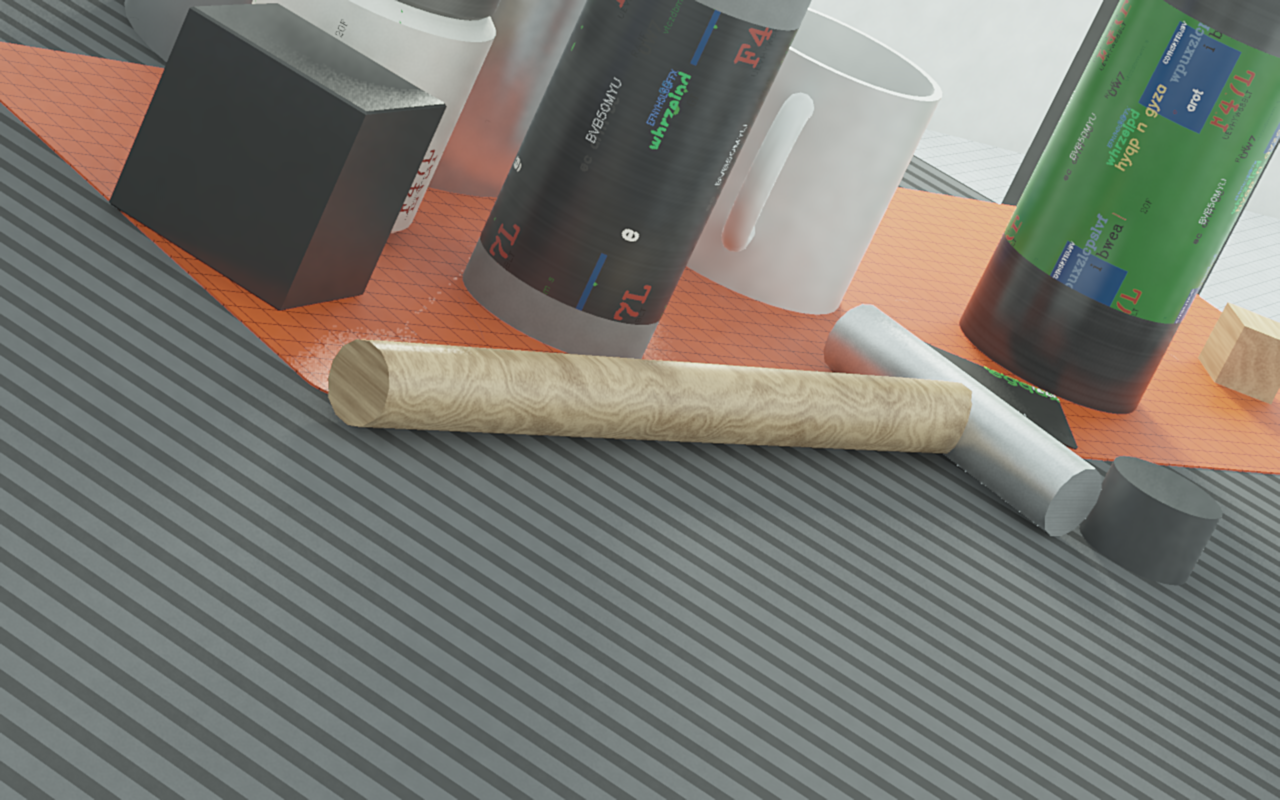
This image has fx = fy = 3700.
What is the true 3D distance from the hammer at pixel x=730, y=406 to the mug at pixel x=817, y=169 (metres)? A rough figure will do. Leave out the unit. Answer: 0.2
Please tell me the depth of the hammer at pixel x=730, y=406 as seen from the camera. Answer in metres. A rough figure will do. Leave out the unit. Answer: 1.2
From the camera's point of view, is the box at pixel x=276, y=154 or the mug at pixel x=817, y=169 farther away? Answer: mug
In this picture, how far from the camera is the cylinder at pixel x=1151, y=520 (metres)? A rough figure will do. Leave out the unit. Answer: 1.2
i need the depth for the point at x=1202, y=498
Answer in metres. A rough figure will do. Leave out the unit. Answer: 1.3
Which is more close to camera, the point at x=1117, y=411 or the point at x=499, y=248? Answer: point at x=499, y=248
